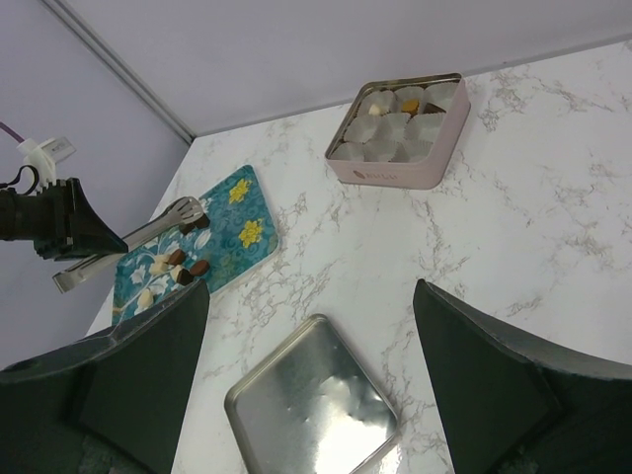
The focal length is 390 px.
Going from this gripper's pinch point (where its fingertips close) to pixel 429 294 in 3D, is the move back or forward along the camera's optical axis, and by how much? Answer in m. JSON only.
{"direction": "back", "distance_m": 0.019}

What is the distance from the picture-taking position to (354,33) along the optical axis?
0.671m

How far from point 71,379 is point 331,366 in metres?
0.441

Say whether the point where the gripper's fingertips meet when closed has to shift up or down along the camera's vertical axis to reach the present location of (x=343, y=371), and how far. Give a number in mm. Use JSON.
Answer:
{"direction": "down", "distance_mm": 142}

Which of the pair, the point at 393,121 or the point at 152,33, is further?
the point at 152,33

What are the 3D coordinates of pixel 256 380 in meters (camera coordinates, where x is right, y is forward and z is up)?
(-0.079, 0.525, -0.195)

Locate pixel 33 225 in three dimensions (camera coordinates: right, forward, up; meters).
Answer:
(-0.343, 0.466, 0.015)

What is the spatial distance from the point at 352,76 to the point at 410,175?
31.5cm

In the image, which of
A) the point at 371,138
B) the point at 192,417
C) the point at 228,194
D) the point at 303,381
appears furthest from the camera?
the point at 228,194

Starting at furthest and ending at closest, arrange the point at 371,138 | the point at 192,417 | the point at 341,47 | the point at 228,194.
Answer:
the point at 228,194, the point at 341,47, the point at 371,138, the point at 192,417

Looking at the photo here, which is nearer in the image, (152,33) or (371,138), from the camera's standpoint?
(371,138)

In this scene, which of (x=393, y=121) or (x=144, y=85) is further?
(x=144, y=85)

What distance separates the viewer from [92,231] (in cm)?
51.7

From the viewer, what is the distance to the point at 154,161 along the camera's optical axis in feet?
3.273

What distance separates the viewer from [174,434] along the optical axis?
11.4 centimetres

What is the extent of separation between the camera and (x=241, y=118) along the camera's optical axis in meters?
0.952

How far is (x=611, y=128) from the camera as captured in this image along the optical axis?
1.545 ft

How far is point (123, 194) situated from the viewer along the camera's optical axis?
929 millimetres

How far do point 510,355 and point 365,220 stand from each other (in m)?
0.511

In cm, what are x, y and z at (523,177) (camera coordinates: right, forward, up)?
(27.0, 49.4, 7.8)

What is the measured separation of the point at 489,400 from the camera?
0.086m

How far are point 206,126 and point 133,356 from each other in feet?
3.335

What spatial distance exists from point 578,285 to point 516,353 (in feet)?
1.295

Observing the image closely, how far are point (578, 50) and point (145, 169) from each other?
0.924 meters

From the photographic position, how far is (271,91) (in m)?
0.849

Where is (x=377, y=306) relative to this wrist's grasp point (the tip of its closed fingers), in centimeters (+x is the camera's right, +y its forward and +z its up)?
(8.4, 34.8, -6.8)

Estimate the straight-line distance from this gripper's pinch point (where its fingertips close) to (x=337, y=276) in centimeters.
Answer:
40.9
